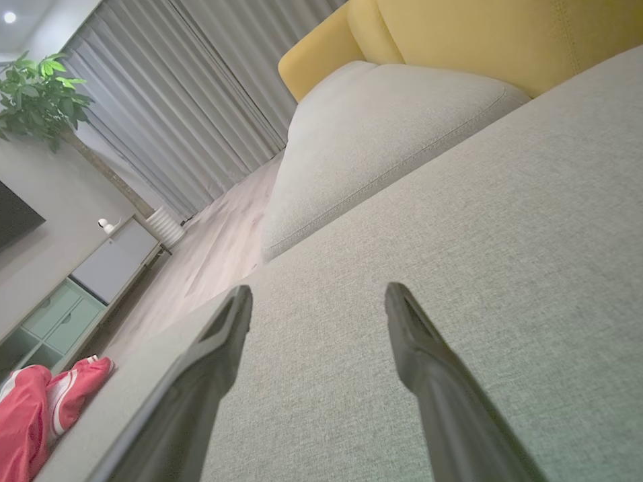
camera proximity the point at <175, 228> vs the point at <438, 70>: point at <438, 70>
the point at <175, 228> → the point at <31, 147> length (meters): 1.36
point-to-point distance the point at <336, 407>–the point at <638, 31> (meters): 0.61
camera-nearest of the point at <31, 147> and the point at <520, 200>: point at <520, 200>
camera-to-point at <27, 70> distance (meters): 2.66
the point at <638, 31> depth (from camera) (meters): 0.44
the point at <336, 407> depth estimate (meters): 0.20
